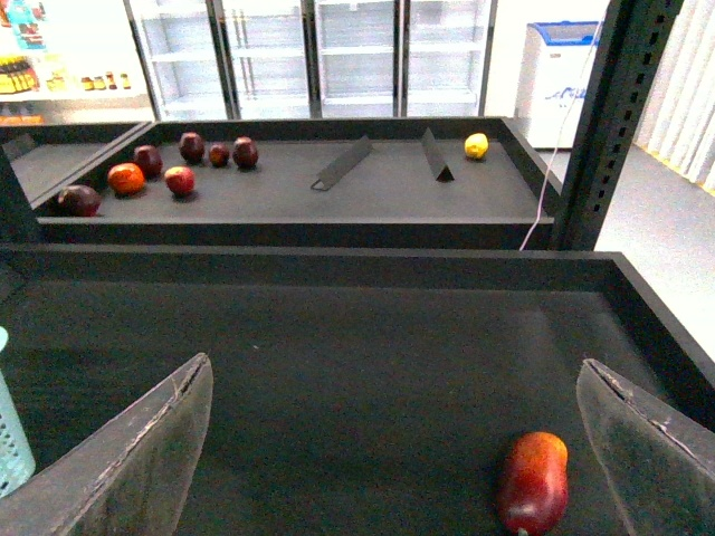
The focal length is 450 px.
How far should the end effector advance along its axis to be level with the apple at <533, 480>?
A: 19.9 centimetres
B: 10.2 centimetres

A: 19.9 centimetres

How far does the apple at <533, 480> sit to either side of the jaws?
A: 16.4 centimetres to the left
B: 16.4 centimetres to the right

B: 16.4 centimetres to the right

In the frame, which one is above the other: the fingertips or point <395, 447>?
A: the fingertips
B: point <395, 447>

A: the fingertips

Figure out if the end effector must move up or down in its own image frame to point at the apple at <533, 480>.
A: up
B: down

B: down

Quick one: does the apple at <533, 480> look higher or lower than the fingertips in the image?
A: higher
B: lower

B: lower

